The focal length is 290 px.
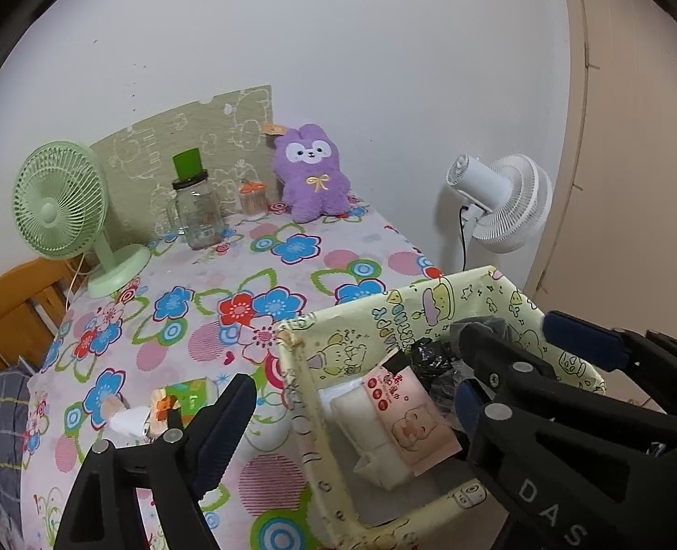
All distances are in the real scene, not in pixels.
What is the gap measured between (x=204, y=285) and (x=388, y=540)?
416 mm

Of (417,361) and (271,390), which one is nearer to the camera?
(417,361)

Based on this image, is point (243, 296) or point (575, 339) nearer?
point (575, 339)

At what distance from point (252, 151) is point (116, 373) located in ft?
1.673

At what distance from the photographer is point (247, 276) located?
1.378 ft

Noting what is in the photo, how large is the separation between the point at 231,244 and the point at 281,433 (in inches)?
14.92

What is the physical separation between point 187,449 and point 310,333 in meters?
0.139

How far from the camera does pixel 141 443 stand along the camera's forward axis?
20.4cm

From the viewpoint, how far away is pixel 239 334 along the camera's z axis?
0.323m

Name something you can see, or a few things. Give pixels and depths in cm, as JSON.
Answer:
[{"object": "yellow box", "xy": [448, 296], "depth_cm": 22.7}, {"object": "pink wipes pack", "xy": [413, 421], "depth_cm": 17.4}]

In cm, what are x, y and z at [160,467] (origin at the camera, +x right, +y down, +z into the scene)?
(-5.0, 5.1, 5.3)

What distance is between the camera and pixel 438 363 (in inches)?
7.53

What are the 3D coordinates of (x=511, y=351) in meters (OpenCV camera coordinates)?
(0.064, 0.027, 0.088)

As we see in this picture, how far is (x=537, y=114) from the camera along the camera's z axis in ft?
2.334

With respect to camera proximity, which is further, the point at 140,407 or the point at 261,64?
the point at 261,64

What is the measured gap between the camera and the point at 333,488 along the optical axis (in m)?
0.107

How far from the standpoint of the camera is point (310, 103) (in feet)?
1.825

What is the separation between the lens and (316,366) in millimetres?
221
